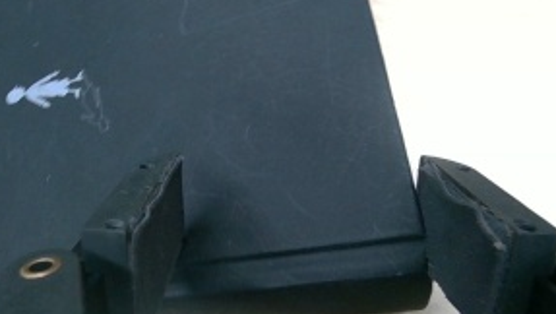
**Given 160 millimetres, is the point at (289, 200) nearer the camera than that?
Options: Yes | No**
Yes

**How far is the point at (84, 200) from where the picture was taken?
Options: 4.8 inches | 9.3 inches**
4.8 inches

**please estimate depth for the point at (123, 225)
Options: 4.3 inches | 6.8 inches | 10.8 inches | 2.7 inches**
2.7 inches

